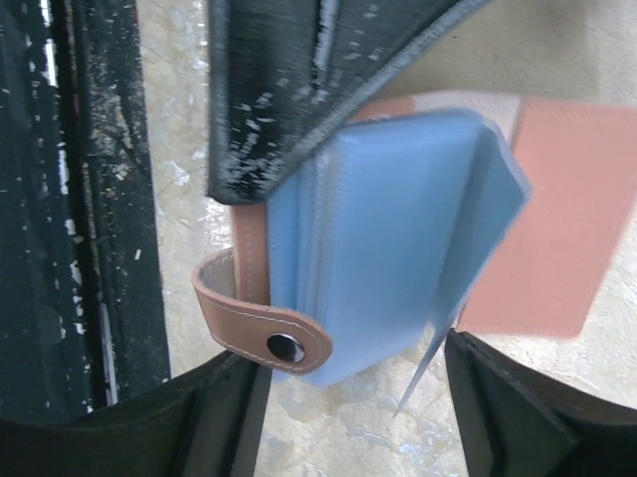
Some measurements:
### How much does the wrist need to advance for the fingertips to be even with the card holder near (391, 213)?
5 mm

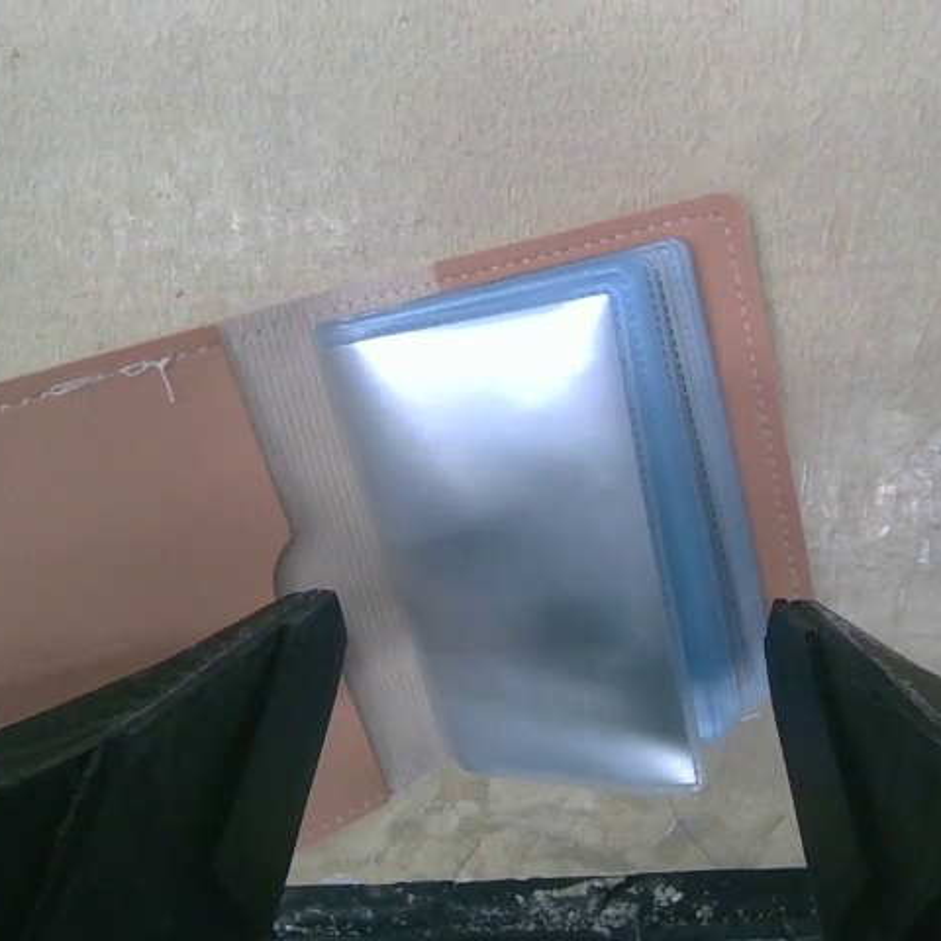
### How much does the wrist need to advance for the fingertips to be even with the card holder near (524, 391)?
29 mm

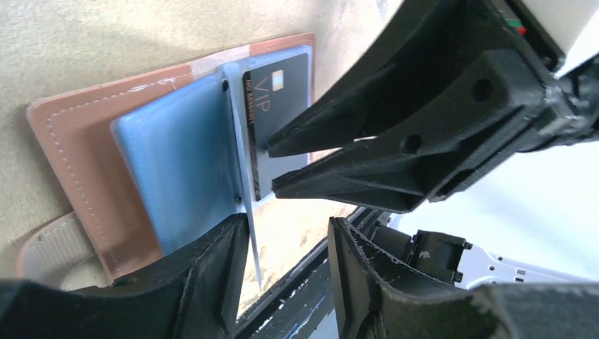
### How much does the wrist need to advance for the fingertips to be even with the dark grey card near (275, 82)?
75 mm

